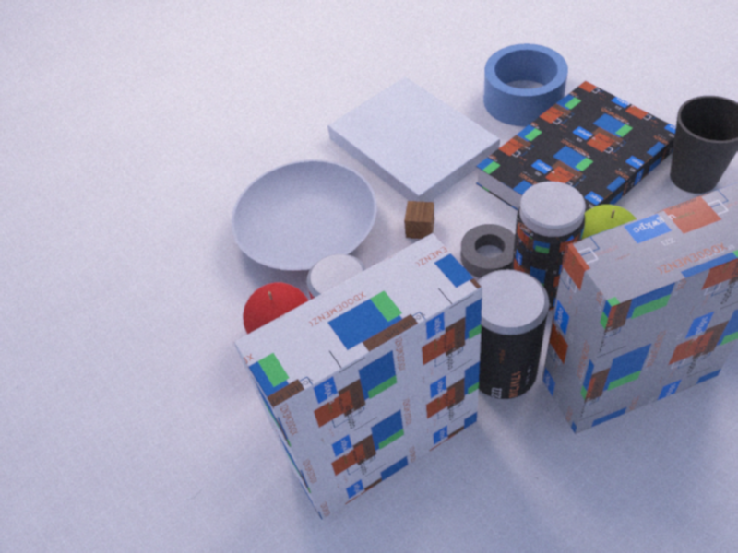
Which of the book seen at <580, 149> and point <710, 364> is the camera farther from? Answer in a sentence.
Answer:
The book seen at <580, 149>, it's more distant.
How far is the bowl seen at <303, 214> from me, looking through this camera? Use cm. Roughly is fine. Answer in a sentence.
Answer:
The depth is 86 cm.
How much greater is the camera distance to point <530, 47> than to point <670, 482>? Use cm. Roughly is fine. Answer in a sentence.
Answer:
The gap is 29 cm.
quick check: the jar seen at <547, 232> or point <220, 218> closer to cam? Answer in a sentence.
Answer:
The jar seen at <547, 232> is nearer.
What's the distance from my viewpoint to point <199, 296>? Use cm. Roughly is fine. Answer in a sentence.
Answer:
It's 81 cm away.
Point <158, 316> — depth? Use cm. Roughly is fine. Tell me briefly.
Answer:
80 cm from the camera.
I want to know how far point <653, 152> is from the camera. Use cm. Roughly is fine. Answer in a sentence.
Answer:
That's 84 cm.
